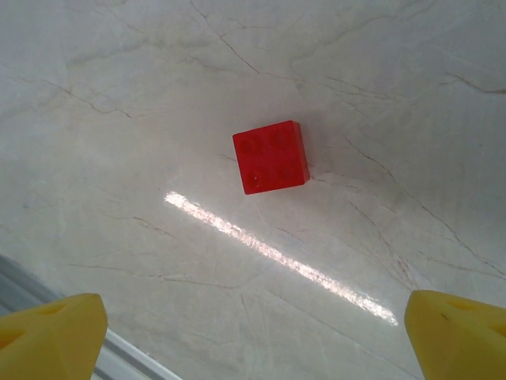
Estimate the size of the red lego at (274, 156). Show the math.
Real span ≈ 3.3 cm
Edge pixels: (238, 164), (304, 151)
Span in pixels = √((304 - 238)² + (164 - 151)²) = 67 px
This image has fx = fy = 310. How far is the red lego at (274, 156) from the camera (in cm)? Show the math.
Depth = focal length × real span / span in pixels = 310 × 3.3 / 67 = 15.3 cm
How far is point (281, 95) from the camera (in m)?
0.17
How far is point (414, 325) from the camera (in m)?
0.09
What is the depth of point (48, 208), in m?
0.23
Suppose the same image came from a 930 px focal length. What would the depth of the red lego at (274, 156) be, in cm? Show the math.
Depth = focal length × real span / span in pixels = 930 × 3.3 / 67 = 45.8 cm
